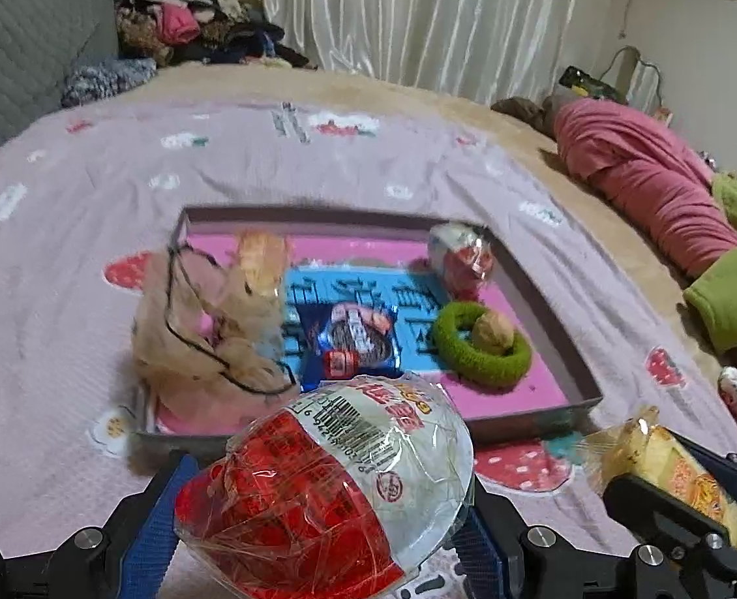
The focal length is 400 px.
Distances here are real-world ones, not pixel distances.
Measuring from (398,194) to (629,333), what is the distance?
1.029ft

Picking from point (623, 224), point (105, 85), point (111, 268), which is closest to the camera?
point (111, 268)

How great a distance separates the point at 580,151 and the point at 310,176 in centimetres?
70.7

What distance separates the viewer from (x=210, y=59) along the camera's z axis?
1366 mm

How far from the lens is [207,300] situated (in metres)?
0.22

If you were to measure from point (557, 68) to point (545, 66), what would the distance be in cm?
12.2

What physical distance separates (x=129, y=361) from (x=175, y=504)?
0.18 meters

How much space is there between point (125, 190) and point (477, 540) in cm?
45.0

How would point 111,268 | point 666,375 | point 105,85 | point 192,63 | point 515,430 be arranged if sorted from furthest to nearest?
point 192,63 > point 105,85 > point 666,375 > point 111,268 > point 515,430

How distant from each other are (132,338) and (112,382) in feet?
0.19

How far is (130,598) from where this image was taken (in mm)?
53

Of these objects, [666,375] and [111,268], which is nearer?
[111,268]

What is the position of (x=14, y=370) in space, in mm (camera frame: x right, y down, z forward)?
(-231, 39, 186)

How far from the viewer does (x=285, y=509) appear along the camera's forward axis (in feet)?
0.23

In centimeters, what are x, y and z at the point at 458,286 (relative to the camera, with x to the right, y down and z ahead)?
(7.6, -1.2, 33.2)

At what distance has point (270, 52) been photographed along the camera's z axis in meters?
1.64

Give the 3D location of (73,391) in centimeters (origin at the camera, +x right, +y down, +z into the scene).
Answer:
(-17.9, 5.2, 19.3)

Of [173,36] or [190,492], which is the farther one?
[173,36]

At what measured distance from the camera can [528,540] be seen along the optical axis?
7.1 centimetres

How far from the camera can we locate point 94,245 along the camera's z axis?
11.81 inches

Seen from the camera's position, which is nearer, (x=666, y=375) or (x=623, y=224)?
(x=666, y=375)

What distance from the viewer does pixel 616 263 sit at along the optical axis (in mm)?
511

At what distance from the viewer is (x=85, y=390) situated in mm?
197
